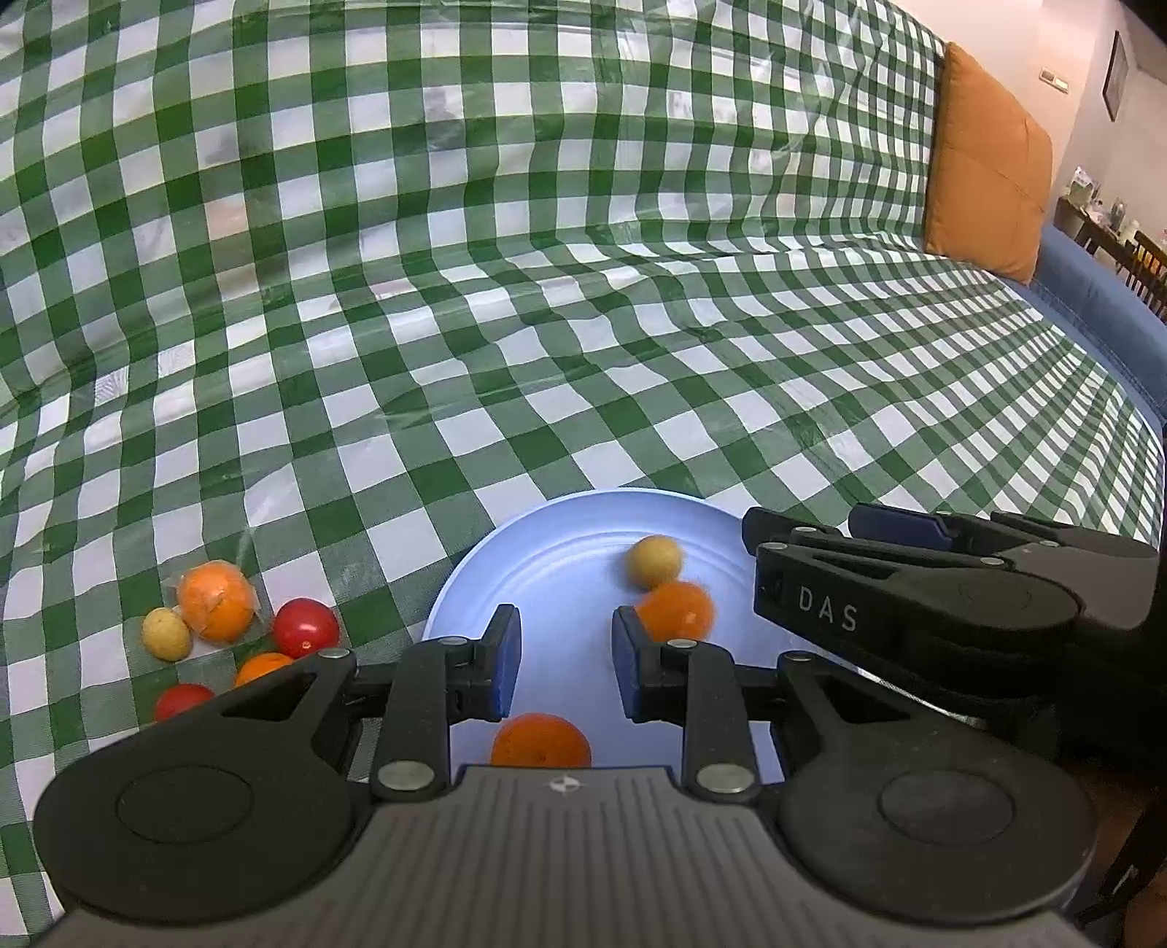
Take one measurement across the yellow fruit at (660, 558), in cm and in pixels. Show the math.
Real size ≈ 3.0 cm
Edge pixels: (625, 573), (683, 549)
Size in pixels = √((683 - 625)² + (573 - 549)²) = 63 px
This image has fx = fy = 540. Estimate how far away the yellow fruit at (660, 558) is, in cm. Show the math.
Distance from the camera = focal length × real size / size in pixels = 540 × 3.0 / 63 = 25.7 cm
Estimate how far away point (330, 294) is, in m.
0.387
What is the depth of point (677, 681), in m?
0.096
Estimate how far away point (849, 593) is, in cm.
10.9
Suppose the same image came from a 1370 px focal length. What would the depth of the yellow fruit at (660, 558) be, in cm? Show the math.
Distance from the camera = focal length × real size / size in pixels = 1370 × 3.0 / 63 = 65.2 cm
